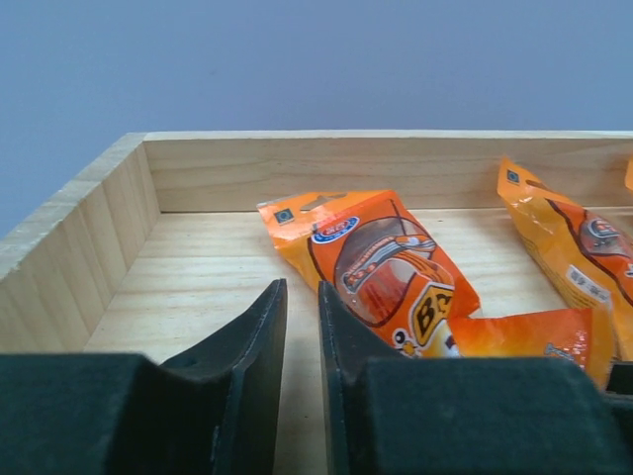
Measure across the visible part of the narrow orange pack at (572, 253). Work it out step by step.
Real size ~ 3.7 cm
Opposite edges: (549, 276), (608, 221)
Size in the image = sqrt((608 - 549)**2 + (276 - 221)**2) = 81 px
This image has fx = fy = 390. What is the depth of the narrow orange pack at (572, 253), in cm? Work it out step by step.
Distance from the camera = focal length * real size / size in the image = 390 * 3.7 / 81 = 17.8 cm
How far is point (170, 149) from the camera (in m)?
0.228
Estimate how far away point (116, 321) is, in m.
0.173
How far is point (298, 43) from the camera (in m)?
0.323
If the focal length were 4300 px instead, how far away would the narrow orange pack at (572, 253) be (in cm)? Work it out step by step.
Distance from the camera = focal length * real size / size in the image = 4300 * 3.7 / 81 = 196.4 cm
